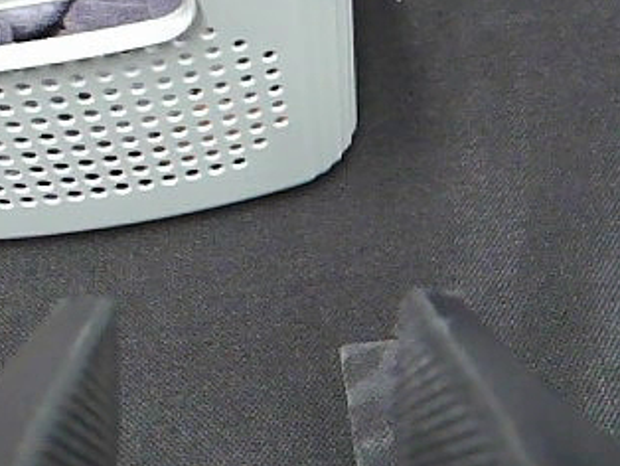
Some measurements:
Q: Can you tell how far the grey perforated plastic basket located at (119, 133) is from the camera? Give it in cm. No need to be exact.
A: It's roughly 38 cm from the lens.
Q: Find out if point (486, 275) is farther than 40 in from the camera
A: No
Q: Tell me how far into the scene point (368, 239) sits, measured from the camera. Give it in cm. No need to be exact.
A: Maybe 43 cm.
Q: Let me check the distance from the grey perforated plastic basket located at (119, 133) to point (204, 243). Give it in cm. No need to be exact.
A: 7 cm
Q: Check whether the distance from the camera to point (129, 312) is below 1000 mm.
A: Yes
